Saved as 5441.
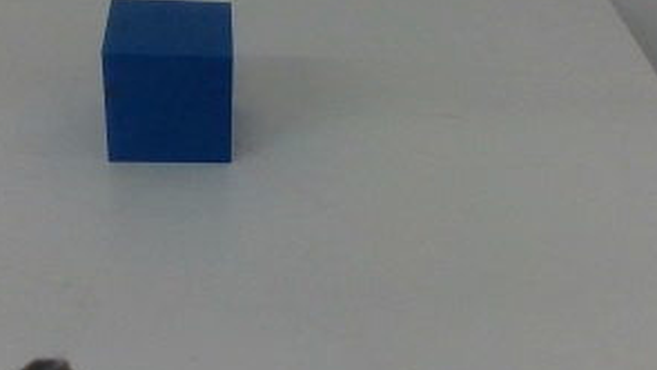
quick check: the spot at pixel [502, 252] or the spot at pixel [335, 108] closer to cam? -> The spot at pixel [502, 252]
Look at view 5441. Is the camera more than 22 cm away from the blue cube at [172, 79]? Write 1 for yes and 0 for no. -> 1
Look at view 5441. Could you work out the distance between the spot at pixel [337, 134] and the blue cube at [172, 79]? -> 9.0 cm
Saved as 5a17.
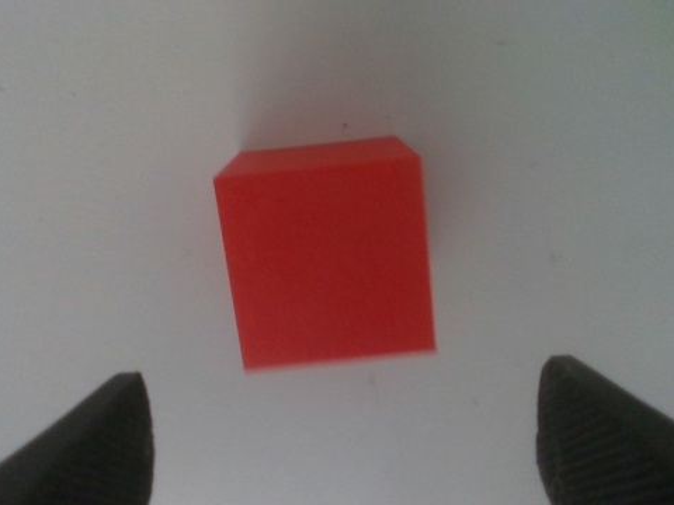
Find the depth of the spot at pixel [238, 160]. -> 17.3 cm
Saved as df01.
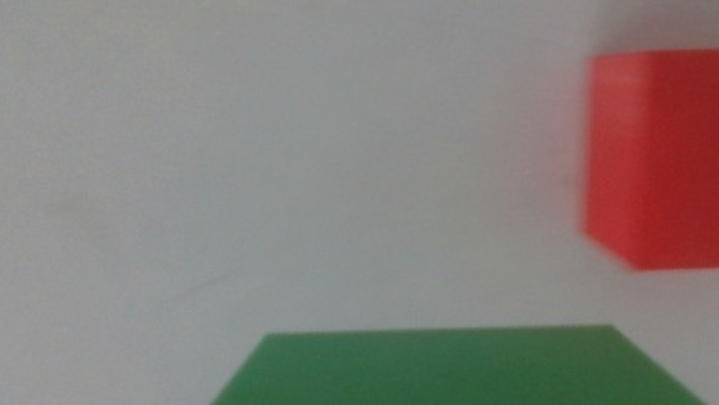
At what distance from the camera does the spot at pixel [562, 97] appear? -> 22.4 cm
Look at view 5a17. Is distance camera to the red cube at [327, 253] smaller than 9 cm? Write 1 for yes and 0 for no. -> 0
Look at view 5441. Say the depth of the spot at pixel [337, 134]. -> 46.4 cm
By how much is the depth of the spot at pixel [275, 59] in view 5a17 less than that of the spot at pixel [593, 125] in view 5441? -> 30.8 cm
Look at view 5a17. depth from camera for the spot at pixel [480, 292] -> 20.2 cm
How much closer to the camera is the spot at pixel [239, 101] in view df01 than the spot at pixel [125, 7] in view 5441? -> 21.8 cm
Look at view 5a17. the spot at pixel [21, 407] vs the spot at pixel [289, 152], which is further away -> The spot at pixel [21, 407]
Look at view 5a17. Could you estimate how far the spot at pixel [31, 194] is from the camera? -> 19.2 cm
